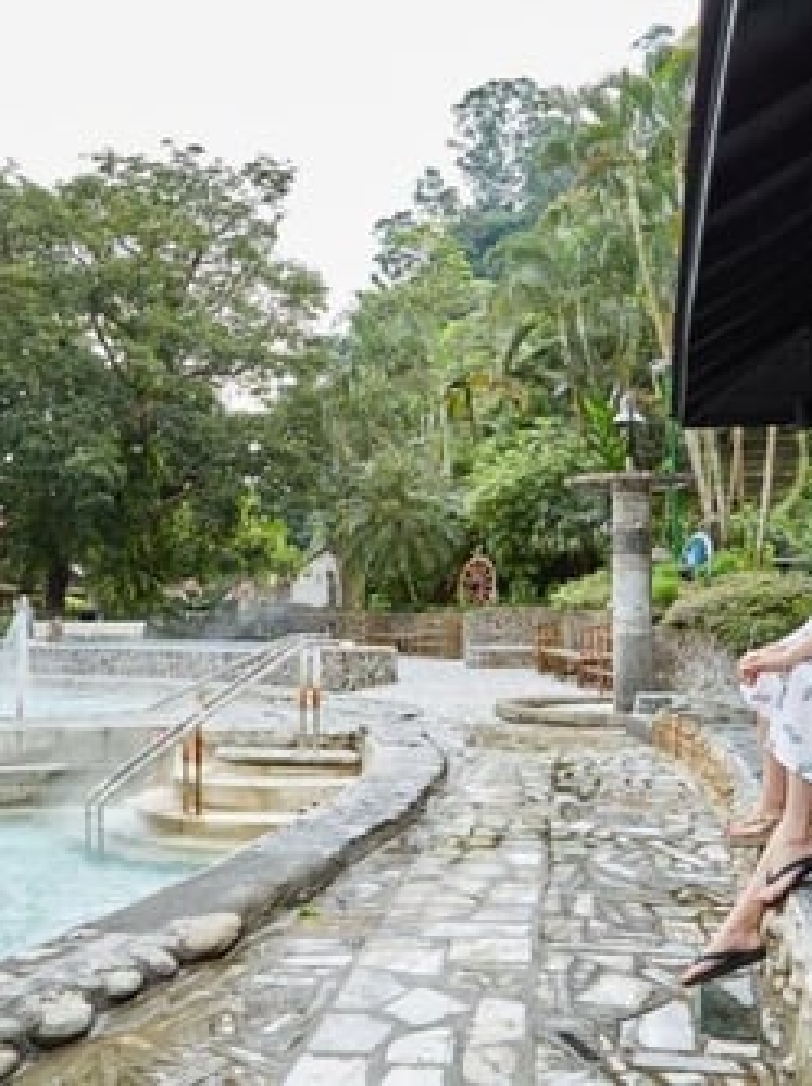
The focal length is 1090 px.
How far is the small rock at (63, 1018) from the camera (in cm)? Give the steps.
Opposite edges: (33, 1017), (96, 1017)
Physical size ≈ 14.4 cm
Size in the image = 96 - 33 = 63 px
Depth = focal length * physical size / size in the image = 1090 * 14.4 / 63 = 249.1 cm
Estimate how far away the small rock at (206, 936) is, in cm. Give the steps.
Opposite edges: (168, 943), (243, 929)
Physical size ≈ 21.8 cm
Size in the image = sqrt((243 - 168)^2 + (943 - 929)^2) = 76 px
Depth = focal length * physical size / size in the image = 1090 * 21.8 / 76 = 312.7 cm
